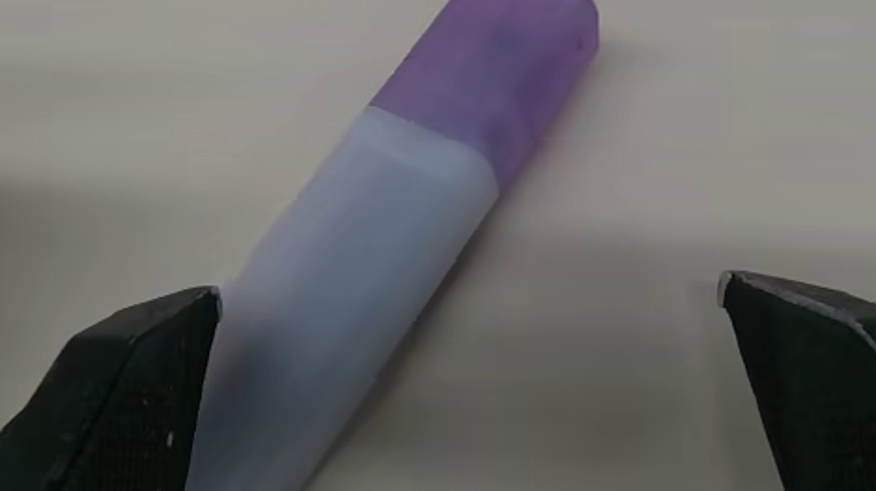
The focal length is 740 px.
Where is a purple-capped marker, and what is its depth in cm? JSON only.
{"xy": [381, 239], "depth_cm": 10.9}
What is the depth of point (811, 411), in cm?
8.0
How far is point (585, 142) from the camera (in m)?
0.136
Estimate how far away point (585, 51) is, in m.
0.128
